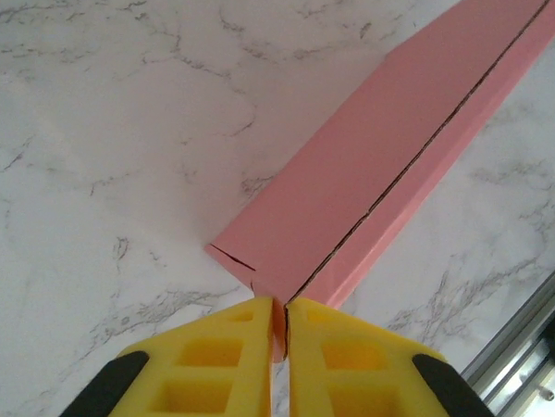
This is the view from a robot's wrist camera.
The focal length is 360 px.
Q1. Relative to the camera, is the surface at (407,347) nearer than the surface at (52,211)? Answer in JSON.
A1. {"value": true}

Q2. How far apart, point to point, are the surface at (407,347) and the surface at (433,141) in cm? Roughly is fine. Answer in JSON.
A2. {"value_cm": 8}

Q3. depth from camera for the surface at (433,141)
I need it in cm. Roughly is fine. Answer in JSON.
A3. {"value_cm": 12}

Q4. the surface at (551,86) vs the surface at (358,242), which is further away
Answer in JSON.
A4. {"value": "surface at (551,86)"}

Q5. The surface at (396,278): less than 20cm from camera? Answer in JSON.
A5. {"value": false}

